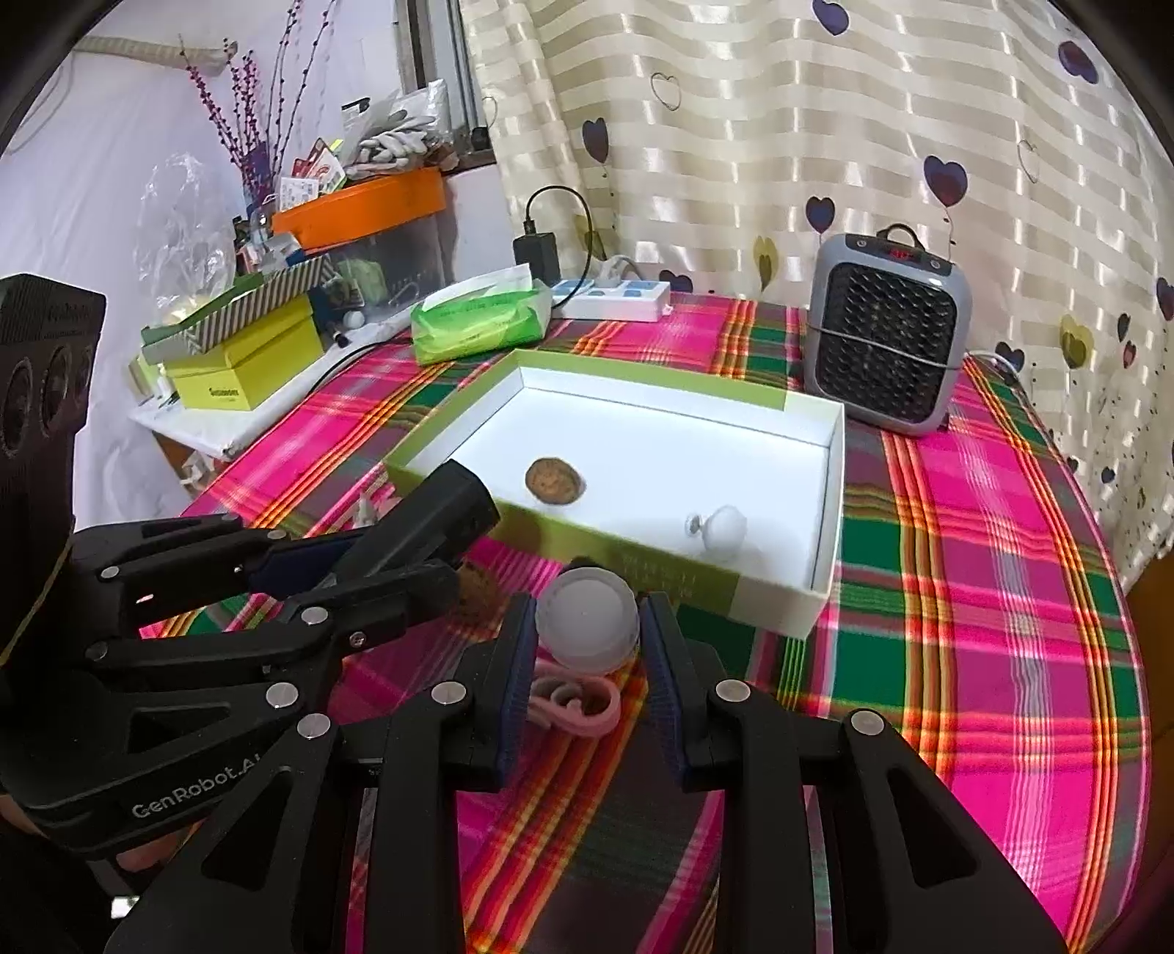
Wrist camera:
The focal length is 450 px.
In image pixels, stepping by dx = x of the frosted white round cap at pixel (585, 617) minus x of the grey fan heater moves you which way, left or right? Left
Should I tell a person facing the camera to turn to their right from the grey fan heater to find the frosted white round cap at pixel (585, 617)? Yes
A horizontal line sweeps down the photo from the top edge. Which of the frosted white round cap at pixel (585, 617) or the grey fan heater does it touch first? The grey fan heater
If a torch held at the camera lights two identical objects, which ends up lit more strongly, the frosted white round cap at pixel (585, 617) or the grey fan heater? The frosted white round cap
